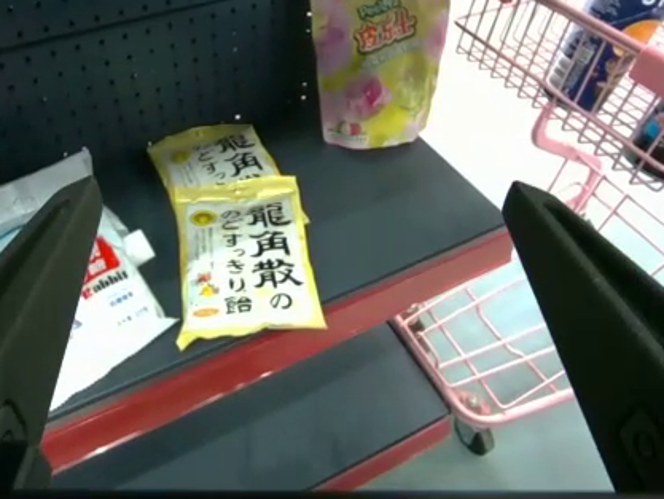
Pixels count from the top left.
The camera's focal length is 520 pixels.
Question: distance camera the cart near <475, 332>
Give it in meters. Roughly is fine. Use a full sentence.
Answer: The camera is separated from the cart near <475, 332> by 1.05 meters.

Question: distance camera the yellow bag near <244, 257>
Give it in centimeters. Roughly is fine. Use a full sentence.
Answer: The yellow bag near <244, 257> sits 50 centimeters from the camera.

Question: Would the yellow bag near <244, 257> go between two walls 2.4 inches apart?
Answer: no

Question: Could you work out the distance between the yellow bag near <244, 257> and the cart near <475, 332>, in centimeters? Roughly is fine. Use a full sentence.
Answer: The yellow bag near <244, 257> and the cart near <475, 332> sit about 73 centimeters from each other.

